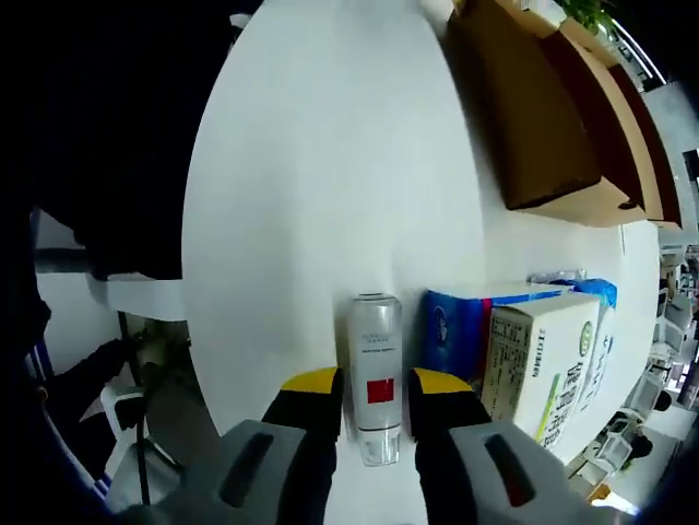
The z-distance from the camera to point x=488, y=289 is 4.9 inches.
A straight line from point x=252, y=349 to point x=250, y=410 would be 2.2 inches long.
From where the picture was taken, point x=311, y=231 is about 5.6 inches away.
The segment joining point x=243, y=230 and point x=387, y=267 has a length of 3.9 inches.
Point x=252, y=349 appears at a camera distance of 5.4 inches.
